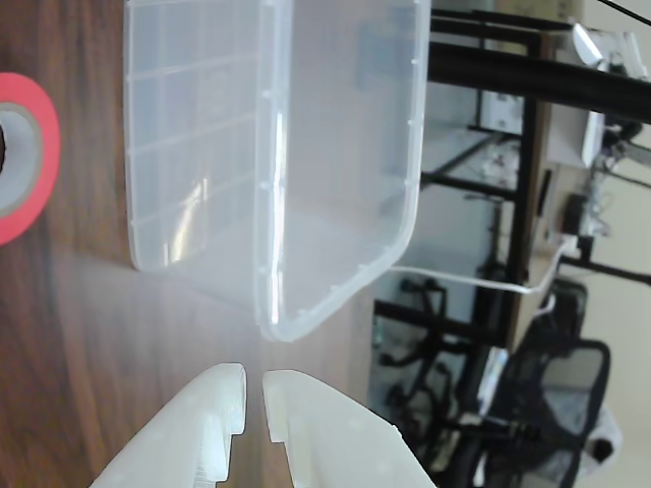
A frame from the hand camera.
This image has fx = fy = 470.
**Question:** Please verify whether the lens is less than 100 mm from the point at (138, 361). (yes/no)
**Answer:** no

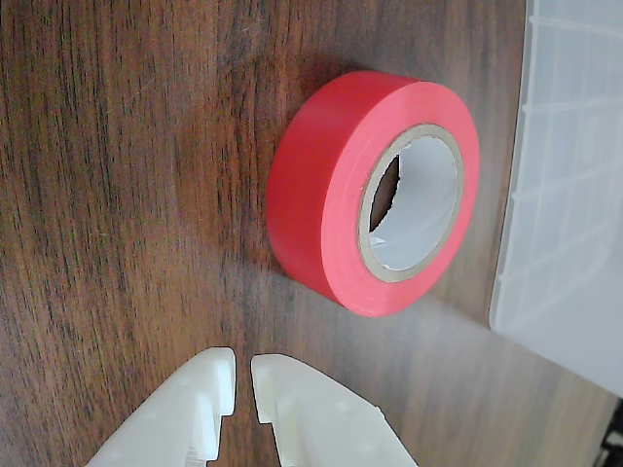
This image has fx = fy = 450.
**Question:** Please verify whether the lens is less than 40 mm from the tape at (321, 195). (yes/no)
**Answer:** no

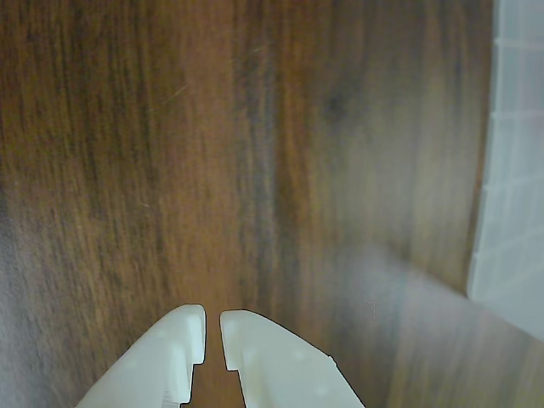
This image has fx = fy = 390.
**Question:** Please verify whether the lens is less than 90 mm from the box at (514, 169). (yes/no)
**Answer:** no

